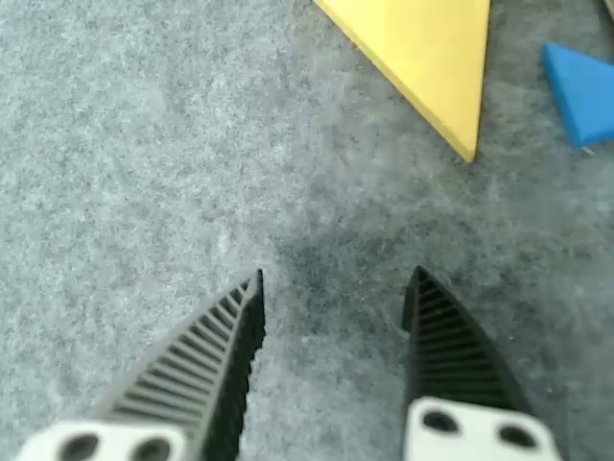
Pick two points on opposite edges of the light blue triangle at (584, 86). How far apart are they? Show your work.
True size: about 2.6 cm
Endpoints: (575, 51), (598, 141)
Size in pixels = sqrt((598 - 575)^2 + (141 - 51)^2) = 93 px
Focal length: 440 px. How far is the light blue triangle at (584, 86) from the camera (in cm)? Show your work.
Distance = focal length * true size / size in pixels = 440 * 2.6 / 93 = 12.3 cm
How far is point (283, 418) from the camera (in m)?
0.13
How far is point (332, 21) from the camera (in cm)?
14.6
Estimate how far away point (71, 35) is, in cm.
17.7
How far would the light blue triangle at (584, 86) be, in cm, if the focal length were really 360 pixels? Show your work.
Distance = focal length * true size / size in pixels = 360 * 2.6 / 93 = 10.1 cm
